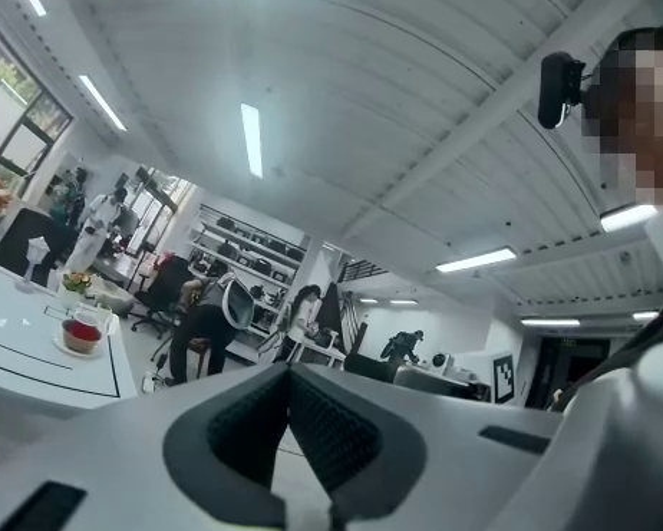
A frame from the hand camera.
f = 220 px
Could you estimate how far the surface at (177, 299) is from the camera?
249.9 centimeters
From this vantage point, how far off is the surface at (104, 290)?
179.5 centimeters
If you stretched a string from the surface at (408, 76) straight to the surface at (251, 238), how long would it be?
306.2 centimeters
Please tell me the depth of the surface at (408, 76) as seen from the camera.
129.9 centimeters
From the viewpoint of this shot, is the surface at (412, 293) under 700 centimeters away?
yes
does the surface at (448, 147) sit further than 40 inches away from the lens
yes
